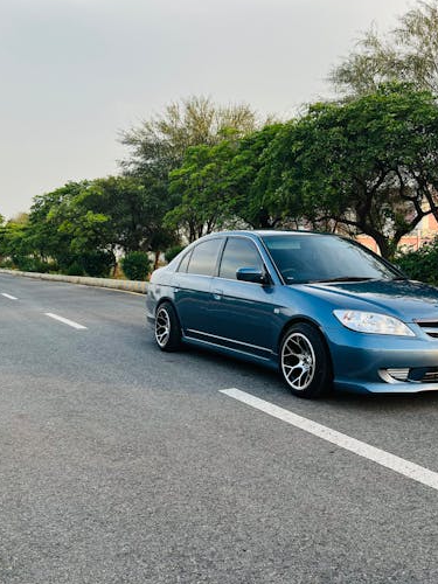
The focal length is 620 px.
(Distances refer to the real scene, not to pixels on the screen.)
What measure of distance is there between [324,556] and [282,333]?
2930 mm

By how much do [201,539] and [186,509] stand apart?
32 centimetres

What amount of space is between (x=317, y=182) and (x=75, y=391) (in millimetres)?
11793

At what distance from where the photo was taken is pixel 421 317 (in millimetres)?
4784

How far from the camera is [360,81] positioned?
2143 cm

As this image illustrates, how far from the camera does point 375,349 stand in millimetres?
4655

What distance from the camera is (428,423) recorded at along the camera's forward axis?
14.5 feet

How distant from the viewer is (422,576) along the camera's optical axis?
7.92 feet

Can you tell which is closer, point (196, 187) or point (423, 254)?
point (423, 254)

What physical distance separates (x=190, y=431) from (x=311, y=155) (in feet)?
43.1

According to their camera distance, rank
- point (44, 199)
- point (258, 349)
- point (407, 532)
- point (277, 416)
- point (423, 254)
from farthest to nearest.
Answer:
1. point (44, 199)
2. point (423, 254)
3. point (258, 349)
4. point (277, 416)
5. point (407, 532)

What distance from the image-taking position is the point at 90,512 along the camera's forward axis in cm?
310

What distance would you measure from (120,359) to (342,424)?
339 cm

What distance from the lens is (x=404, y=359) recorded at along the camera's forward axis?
4617 millimetres

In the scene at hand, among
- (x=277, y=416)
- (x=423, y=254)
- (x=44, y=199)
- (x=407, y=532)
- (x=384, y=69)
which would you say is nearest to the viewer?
(x=407, y=532)

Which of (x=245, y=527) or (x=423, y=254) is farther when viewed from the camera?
(x=423, y=254)

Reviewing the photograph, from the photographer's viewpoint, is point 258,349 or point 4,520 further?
point 258,349

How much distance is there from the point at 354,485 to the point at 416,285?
2.84 m

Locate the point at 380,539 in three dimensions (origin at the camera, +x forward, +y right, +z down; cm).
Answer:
(273, 71, 108)

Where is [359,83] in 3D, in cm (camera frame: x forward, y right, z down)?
(2149, 496, -739)

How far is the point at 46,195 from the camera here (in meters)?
42.3

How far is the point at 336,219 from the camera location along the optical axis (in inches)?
801

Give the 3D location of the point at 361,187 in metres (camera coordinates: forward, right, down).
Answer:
(19.18, 4.48, -3.29)
